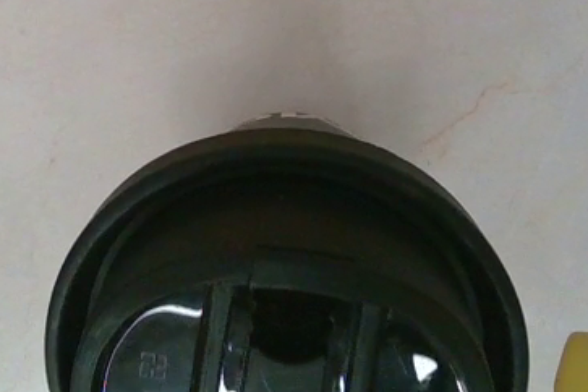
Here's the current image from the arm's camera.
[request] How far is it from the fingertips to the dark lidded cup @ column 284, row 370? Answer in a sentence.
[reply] The Euclidean distance from the gripper fingertips to the dark lidded cup @ column 284, row 370 is 6 mm.
